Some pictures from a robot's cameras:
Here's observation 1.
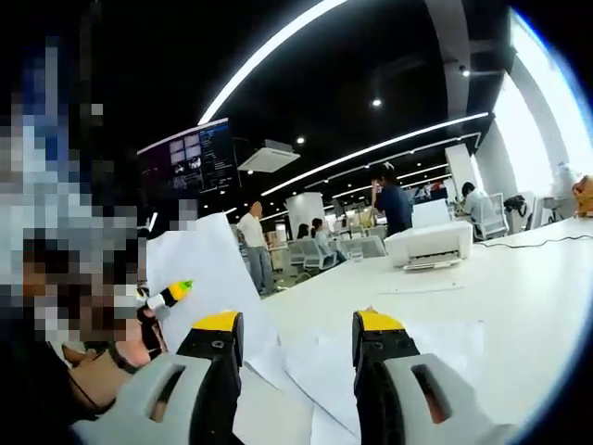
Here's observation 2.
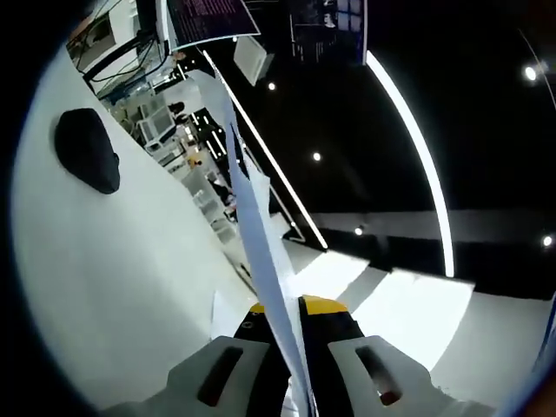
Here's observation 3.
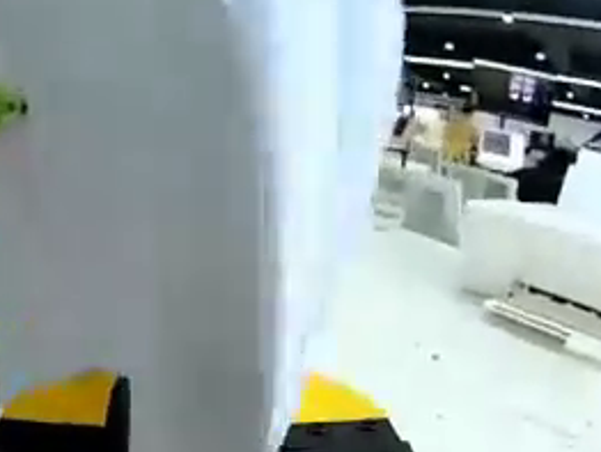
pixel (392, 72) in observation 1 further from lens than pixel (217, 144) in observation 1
Yes.
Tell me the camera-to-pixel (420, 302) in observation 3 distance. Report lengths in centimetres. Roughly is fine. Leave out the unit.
68
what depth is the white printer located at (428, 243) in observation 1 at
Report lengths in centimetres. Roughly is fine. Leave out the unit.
71
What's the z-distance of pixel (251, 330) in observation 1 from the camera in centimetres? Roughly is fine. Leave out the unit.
28
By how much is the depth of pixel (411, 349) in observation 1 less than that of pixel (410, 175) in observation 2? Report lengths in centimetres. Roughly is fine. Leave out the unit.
193
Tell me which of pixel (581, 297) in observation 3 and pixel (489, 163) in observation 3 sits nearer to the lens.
pixel (581, 297) in observation 3
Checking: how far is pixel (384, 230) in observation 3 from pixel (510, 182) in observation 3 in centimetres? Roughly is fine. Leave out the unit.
131
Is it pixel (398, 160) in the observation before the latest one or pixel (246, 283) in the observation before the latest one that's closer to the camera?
pixel (246, 283) in the observation before the latest one
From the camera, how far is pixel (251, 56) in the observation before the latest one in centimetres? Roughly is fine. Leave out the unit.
217
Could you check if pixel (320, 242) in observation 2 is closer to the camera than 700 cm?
Yes.
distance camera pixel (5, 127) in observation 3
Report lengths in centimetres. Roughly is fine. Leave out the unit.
16
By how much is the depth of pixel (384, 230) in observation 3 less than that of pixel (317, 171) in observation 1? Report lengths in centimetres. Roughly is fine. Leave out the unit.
401
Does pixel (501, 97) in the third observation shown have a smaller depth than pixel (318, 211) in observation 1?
Yes.
